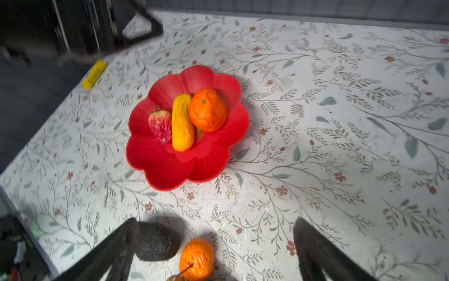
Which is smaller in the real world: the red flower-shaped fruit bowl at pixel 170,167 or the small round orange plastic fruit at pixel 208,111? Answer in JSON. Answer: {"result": "small round orange plastic fruit"}
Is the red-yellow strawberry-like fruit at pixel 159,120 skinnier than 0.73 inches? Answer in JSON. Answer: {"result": false}
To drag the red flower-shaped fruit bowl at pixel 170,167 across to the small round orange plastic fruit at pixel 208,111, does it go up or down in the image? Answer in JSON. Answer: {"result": "up"}
